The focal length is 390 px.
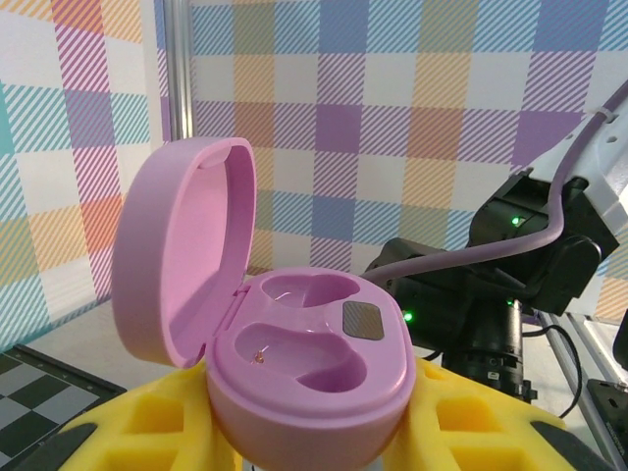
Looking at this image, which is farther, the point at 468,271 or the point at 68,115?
the point at 68,115

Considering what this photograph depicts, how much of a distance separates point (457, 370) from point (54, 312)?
1.989 feet

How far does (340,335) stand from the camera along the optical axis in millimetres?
74

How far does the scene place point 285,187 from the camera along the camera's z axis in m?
0.800

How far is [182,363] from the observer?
69 mm

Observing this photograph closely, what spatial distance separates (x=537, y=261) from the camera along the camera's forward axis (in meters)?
0.247

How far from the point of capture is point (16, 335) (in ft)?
1.799

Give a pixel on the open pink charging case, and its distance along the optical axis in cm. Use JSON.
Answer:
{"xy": [305, 364], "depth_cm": 6.9}

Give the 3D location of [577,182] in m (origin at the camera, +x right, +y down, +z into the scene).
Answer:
(0.177, -0.036, 0.250)

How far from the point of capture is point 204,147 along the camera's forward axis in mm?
69

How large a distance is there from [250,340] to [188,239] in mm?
27

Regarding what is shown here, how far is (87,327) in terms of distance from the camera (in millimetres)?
577

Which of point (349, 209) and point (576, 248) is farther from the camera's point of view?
point (349, 209)

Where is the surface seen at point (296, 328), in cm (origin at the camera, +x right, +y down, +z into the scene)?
(-0.2, 1.8, 7.5)

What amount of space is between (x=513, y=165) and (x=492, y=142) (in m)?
0.053

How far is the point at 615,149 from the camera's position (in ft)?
0.812

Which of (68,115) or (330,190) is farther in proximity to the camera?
(330,190)

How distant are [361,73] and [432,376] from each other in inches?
27.51
